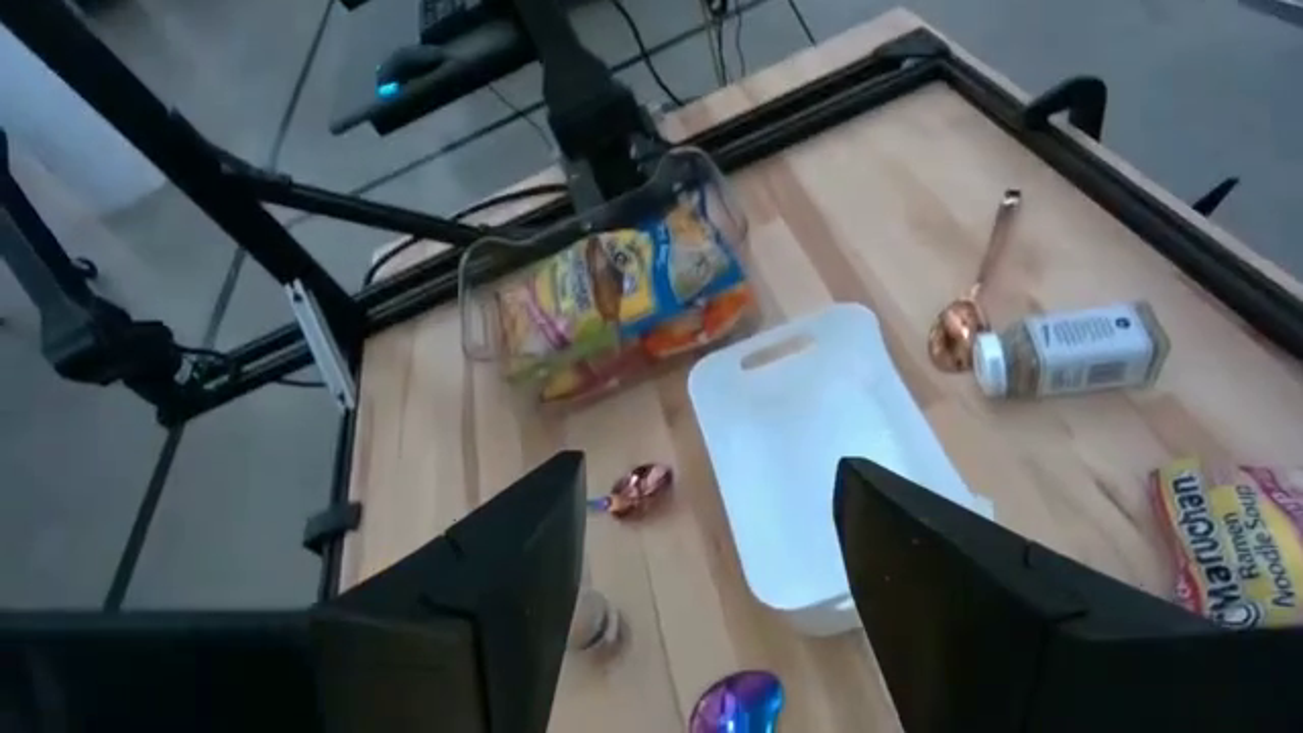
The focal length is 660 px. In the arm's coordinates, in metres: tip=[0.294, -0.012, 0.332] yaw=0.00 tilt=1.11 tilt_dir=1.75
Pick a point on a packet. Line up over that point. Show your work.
Packet: pixel (1228, 508)
Where the gripper would land: below the picture
Gap right in the picture ≈ 0.208 m
Gap up in the picture ≈ 0.118 m
Picture right, in the arm's axes = (cos(yaw), sin(yaw)) = (cos(0.00), sin(0.00)) = (1.000, 0.000)
Picture up, in the arm's axes = (-sin(yaw), cos(yaw)) = (0.000, 1.000)
Move = gap right × picture right + gap up × picture up = 0.208 × (1.000, 0.000) + 0.118 × (0.000, 1.000) = (0.208, 0.118) m
Target = tip + move = (0.294, -0.012) + (0.208, 0.118) = (0.502, 0.106) m
Length of the move = √(0.208² + 0.118²) = 0.239 m
Lined up already (within 0.02 m)? 0.239 ≥ 0.02, so no
